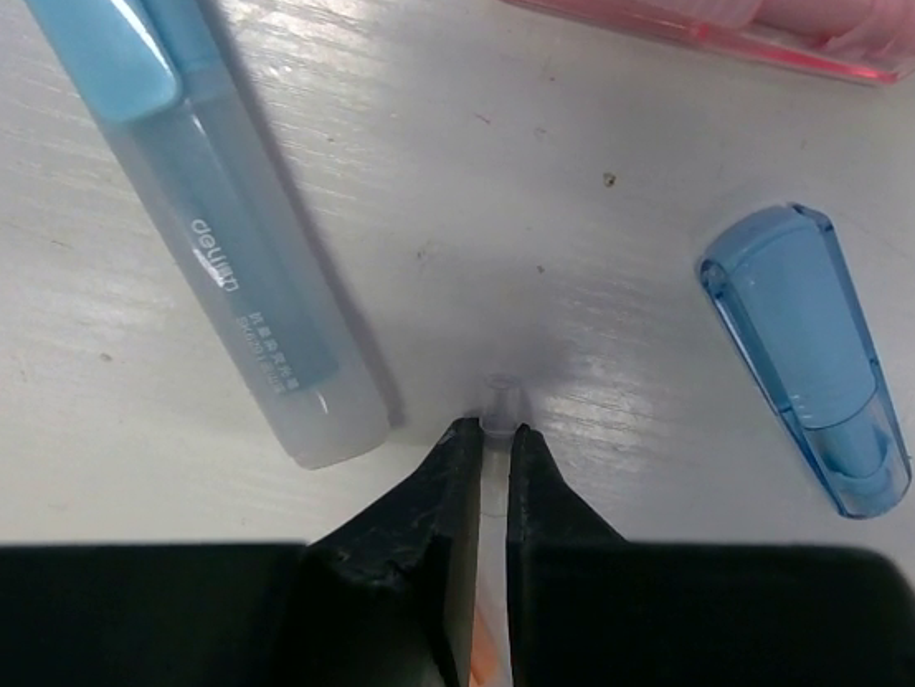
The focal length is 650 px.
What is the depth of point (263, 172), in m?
0.12
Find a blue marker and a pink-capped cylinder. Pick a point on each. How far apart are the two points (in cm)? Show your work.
Blue marker: pixel (124, 27), depth ≈ 9.9 cm
Pink-capped cylinder: pixel (866, 23), depth ≈ 11.4 cm
Offset across the image ≈ 12.3 cm
Depth offset = 11.4 - 9.9 = 1.5 cm
Straight-line distance = sqrt(offset across the image^2 + depth offset^2) = sqrt(12.3^2 + 1.5^2) = 12.4 cm
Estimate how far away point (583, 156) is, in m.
0.13
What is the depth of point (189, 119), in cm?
10.8
